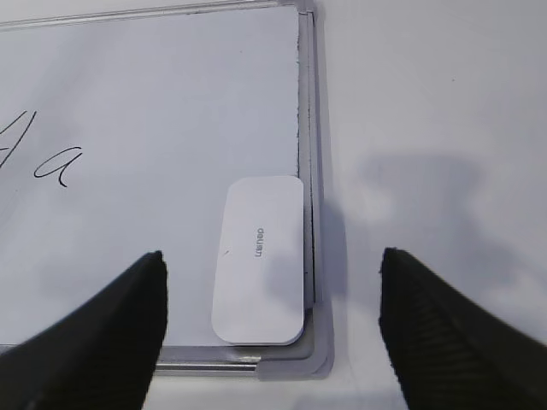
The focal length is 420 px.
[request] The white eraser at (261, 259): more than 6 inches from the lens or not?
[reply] Yep
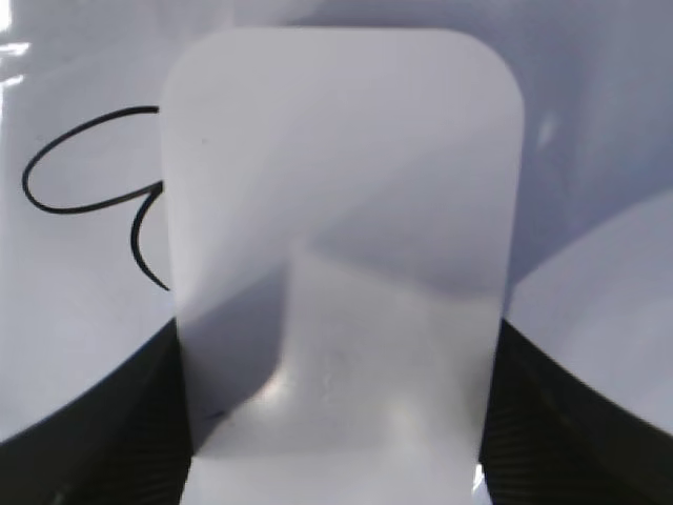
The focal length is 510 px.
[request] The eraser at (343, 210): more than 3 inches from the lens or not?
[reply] Yep
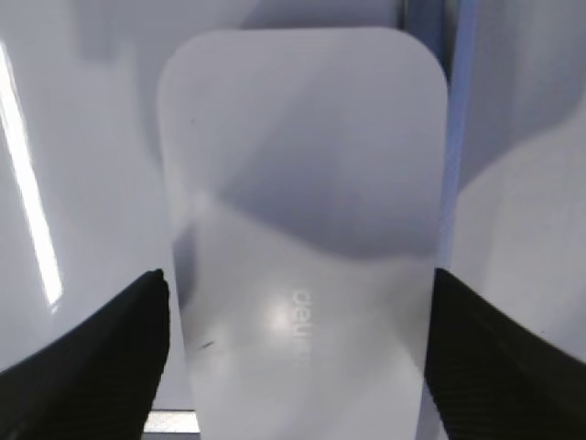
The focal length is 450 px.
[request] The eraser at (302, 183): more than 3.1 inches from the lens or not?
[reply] Yep
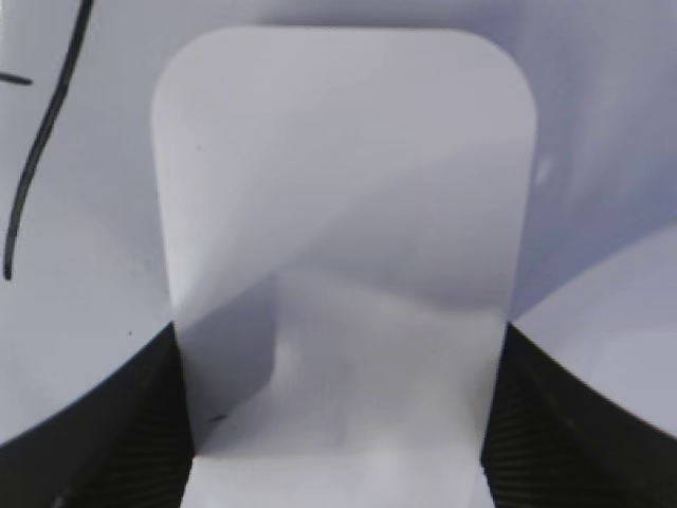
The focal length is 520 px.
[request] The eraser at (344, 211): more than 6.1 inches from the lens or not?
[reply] Nope
